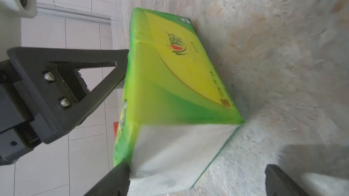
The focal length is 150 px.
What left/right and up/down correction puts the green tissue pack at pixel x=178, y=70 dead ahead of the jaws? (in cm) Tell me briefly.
1.3 cm left and 4.7 cm up, roughly.
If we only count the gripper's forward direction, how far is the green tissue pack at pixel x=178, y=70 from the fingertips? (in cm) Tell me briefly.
3.5 cm or so.
